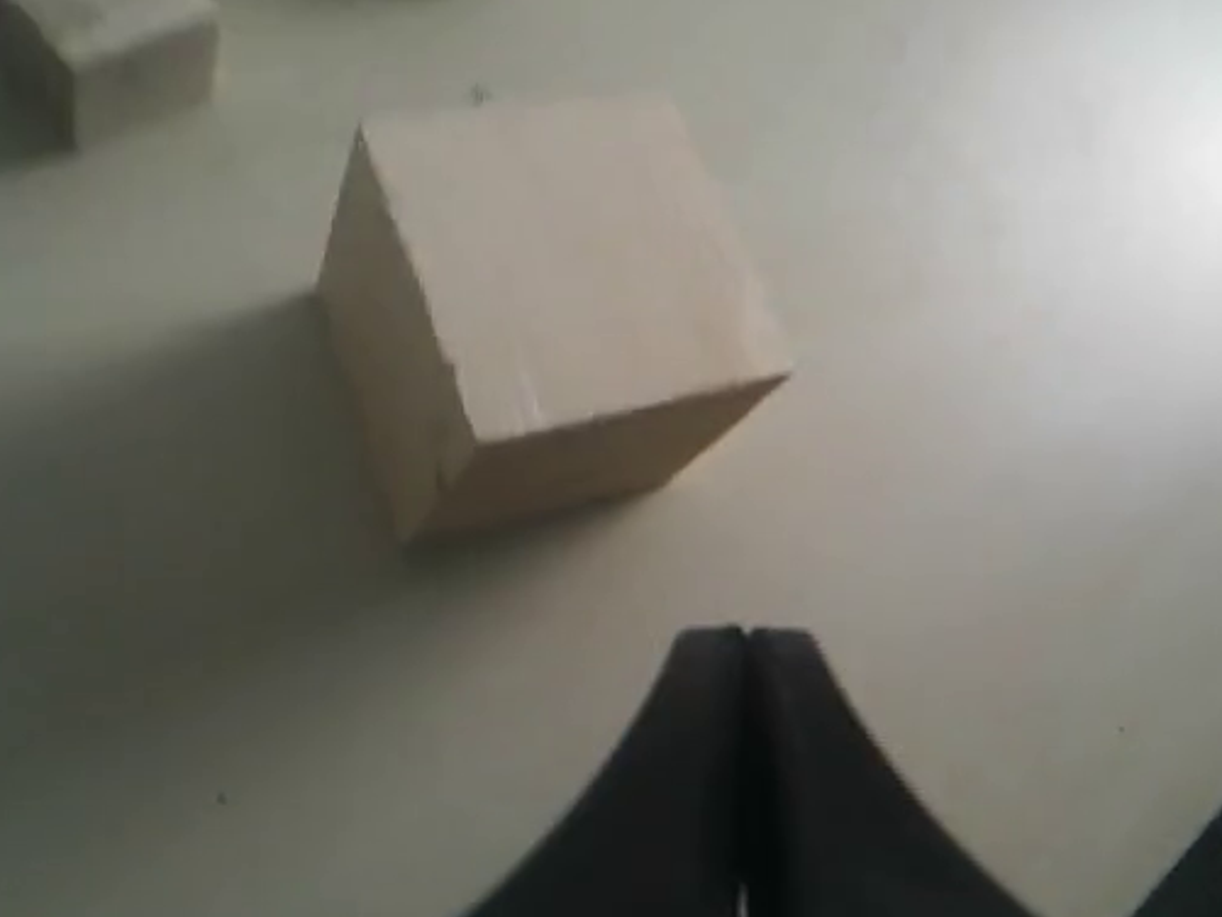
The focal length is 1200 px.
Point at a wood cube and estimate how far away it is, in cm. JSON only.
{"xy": [557, 330], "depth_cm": 25.1}
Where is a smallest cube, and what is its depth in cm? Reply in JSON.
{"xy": [96, 25], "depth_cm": 28.9}
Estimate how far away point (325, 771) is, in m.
0.275
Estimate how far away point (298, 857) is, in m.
0.266
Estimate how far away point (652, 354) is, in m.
0.258
